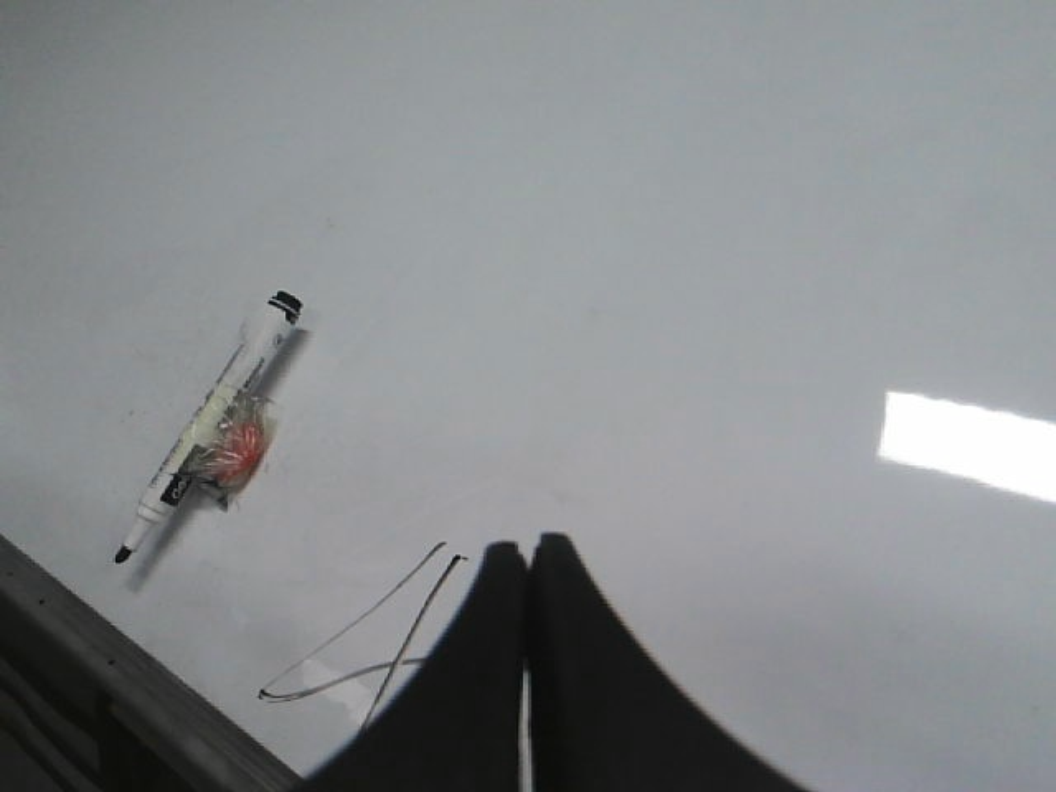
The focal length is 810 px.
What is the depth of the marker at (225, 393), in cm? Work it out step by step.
Real size ≈ 14.3 cm
Edges: (117, 562), (289, 294)
Size in pixels = sqrt((289 - 117)^2 + (562 - 294)^2) = 318 px
Distance = focal length * real size / size in pixels = 810 * 14.3 / 318 = 36.4 cm
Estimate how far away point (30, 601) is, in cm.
39.0
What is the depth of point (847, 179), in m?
0.319
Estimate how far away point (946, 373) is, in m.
0.272
